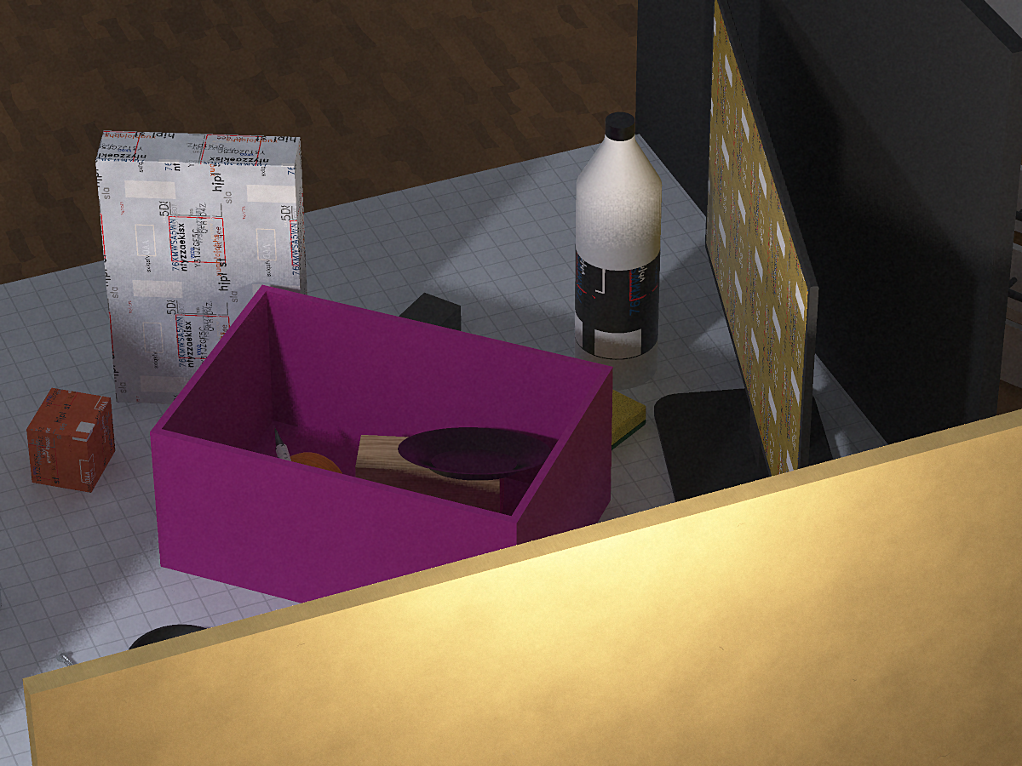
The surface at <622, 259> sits 3.79 meters from the camera.
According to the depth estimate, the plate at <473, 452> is 3.68 meters from the camera.
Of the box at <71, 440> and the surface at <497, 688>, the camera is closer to the surface at <497, 688>.
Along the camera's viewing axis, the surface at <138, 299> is 3.80 meters out.
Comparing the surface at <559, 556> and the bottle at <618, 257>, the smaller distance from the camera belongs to the surface at <559, 556>.
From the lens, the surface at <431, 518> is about 3.49 meters away.
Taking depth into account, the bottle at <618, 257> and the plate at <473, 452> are 0.27 meters apart.
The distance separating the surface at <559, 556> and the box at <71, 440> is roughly 0.91 meters.
